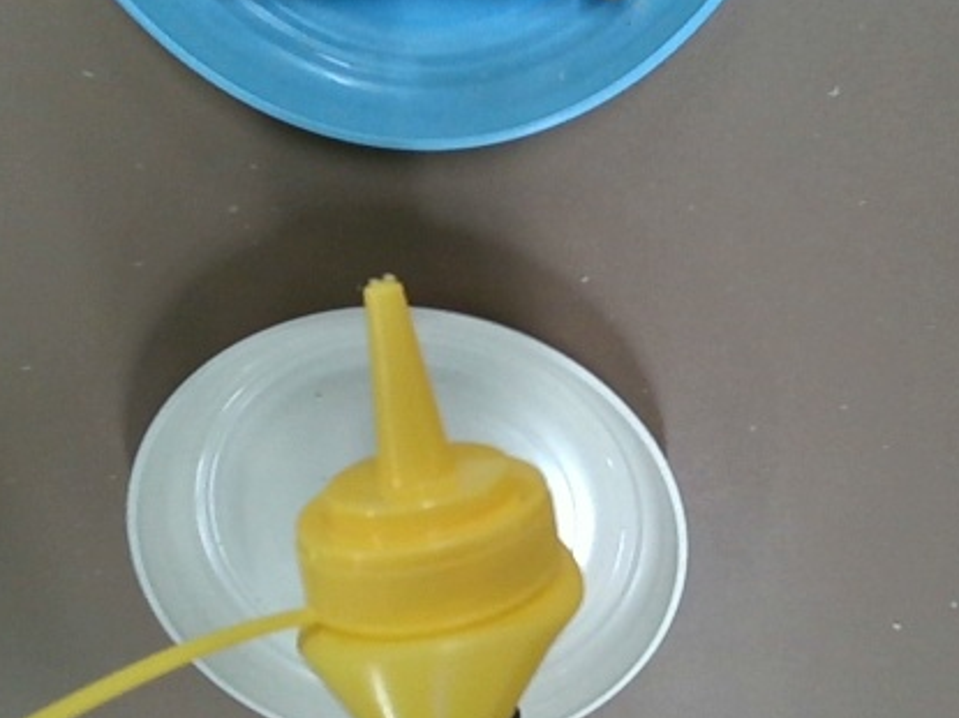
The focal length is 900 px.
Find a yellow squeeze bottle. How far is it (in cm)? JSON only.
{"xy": [433, 559], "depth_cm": 11.8}
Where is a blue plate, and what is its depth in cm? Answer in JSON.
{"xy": [382, 63], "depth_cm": 24.5}
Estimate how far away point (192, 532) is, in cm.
33.2
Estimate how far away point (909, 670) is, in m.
0.39
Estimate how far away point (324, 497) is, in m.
0.13
